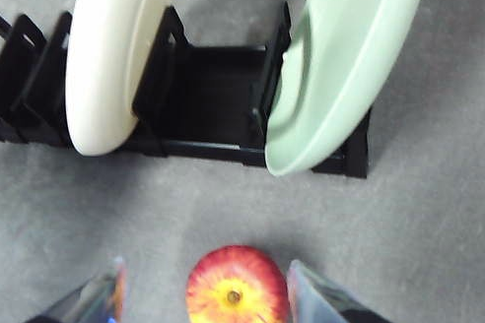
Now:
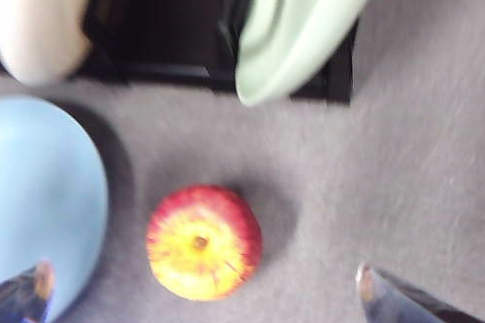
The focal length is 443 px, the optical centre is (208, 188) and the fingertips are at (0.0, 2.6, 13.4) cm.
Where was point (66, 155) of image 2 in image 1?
[110, 218]
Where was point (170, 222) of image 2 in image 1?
[207, 277]
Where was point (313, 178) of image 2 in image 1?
[335, 243]
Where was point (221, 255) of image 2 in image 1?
[253, 309]
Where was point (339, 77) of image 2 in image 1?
[356, 153]
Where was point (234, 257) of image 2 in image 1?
[265, 311]
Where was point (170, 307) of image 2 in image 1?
out of view
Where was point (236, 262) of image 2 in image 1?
[266, 315]
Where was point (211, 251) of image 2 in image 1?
[244, 305]
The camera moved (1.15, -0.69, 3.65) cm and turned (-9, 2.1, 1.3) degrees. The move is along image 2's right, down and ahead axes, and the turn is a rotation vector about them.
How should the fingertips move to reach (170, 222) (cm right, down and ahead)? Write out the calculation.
Same point in image 1: (207, 277)
Lens distortion: small
With the camera's turn undone = (207, 277) rotated by (9, -2.1, -1.3) degrees = (192, 206)
Parallax in x = 192 − 170 = 22 px
Pixels from centre = 192 − 208 = -16 px
Depth = (focal length × move right − pixels from centre × move ahead) ÷ parallax = (443 × 1.15 − (-16) × 3.65) ÷ 22 = (509.45 − (-58.4)) ÷ 22 = 567.85 ÷ 22 = 25.8 cm
Right of the camera = (x − centre x) × depth ÷ focal length = (170 − 208) × 25.8 ÷ 443 = -2.2 cm
Down from the camera = (y − centre y) × depth ÷ focal length = (222 − 188) × 25.8 ÷ 443 = 2.0 cm
Offset = (right, down, depth) − fingertips = (-2.2, 2.0, 25.8) − (0.0, 2.6, 13.4) = (-2.2, -0.6, 12.4) cm
Between the fingers? no
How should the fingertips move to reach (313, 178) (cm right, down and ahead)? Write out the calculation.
Same point in image 1: (335, 243)
Lens distortion: small
With the camera's turn undone = (335, 243) rotated by (9, -2.1, -1.3) degrees = (317, 170)
Parallax in y = 170 − 178 = -8 px, too small to triangulate
Depth ≈ 30.4 cm
Right of the camera = (x − centre x) × depth ÷ focal length = (313 − 208) × 30.4 ÷ 443 = 7.2 cm
Down from the camera = (y − centre y) × depth ÷ focal length = (178 − 188) × 30.4 ÷ 443 = -0.7 cm
Offset = (right, down, depth) − fingertips = (7.2, -0.7, 30.4) − (0.0, 2.6, 13.4) = (7.2, -3.3, 17.0) cm
Between the fingers? no
